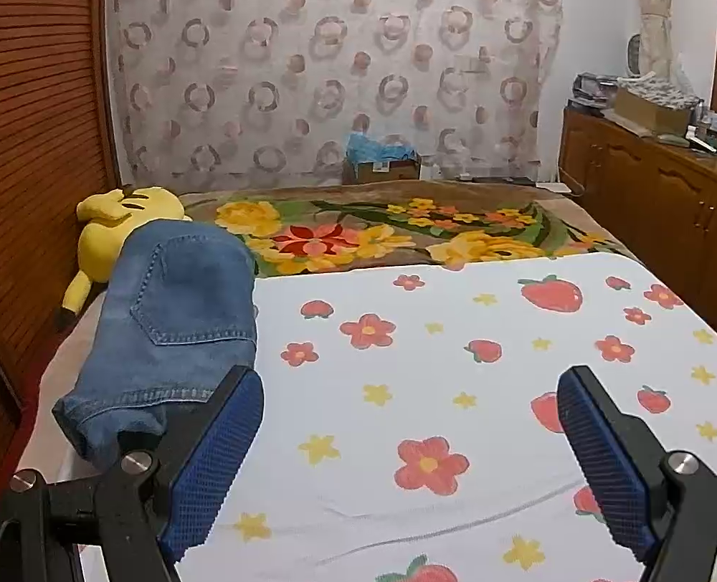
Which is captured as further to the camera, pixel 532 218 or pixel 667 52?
pixel 667 52

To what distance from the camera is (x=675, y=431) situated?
0.28 m

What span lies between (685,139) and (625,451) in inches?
75.86

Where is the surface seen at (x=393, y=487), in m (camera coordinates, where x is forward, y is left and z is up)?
(0.274, -0.021, -0.130)

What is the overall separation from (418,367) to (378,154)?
66.23 inches

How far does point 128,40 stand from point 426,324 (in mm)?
1980

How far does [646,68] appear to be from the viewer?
1556mm

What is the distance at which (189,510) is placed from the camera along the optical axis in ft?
0.24

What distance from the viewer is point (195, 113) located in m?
1.82

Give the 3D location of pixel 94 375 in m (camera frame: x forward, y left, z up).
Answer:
(0.274, 0.190, -0.062)

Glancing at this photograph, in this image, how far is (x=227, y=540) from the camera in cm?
23.8

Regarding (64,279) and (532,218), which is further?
(532,218)

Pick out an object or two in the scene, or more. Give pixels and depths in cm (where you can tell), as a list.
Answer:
- brown louvred wooden wardrobe doors [12,65]
- blue denim pants [170,330]: 33.5 cm
- yellow plush toy [123,219]: 89.5 cm

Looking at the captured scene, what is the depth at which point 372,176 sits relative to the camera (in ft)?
6.01

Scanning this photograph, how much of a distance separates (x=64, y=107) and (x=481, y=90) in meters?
1.74

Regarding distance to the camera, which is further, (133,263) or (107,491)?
(133,263)

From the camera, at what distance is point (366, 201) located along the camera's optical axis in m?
1.33

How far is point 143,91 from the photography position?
5.661 feet
